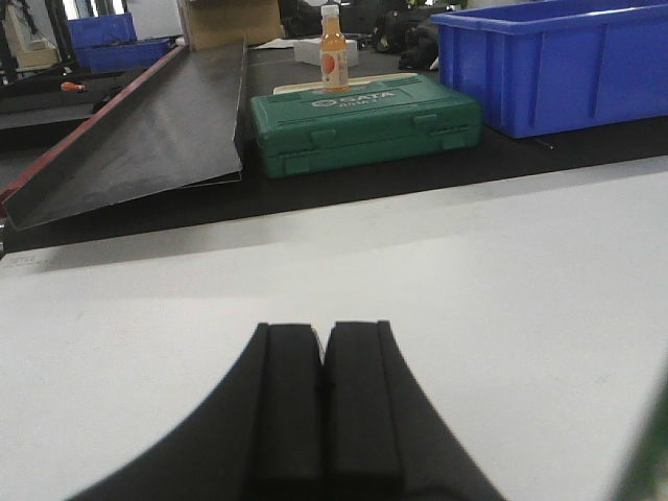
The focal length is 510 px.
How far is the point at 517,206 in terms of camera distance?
0.69 meters

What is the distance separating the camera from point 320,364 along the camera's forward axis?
0.327 ft

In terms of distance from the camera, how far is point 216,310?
1.761 ft

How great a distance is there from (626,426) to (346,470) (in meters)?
0.36

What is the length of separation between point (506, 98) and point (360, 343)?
2.592 feet

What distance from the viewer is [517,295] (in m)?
0.51

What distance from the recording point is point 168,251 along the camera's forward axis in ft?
2.22

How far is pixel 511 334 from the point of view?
454 mm

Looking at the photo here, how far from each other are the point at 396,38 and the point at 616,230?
1.50 meters

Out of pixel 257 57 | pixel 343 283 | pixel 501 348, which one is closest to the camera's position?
pixel 501 348

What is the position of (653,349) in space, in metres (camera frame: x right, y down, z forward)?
(0.268, 0.099, 0.419)

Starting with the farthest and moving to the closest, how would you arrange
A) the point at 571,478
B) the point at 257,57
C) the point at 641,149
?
1. the point at 257,57
2. the point at 641,149
3. the point at 571,478

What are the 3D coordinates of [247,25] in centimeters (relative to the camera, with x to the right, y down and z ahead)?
(-36.7, -100.1, 257.4)

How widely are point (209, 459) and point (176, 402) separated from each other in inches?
14.92

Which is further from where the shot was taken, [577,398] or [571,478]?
[577,398]

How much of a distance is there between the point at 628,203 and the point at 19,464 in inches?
27.97

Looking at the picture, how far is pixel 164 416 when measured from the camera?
16.00 inches

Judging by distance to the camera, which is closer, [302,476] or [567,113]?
[302,476]

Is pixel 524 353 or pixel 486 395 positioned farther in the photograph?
pixel 524 353

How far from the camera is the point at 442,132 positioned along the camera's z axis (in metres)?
0.79

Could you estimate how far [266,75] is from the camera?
65.72 inches

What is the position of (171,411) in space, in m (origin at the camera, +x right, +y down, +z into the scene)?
(-0.119, 0.146, 0.410)

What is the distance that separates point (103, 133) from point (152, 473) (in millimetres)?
1101
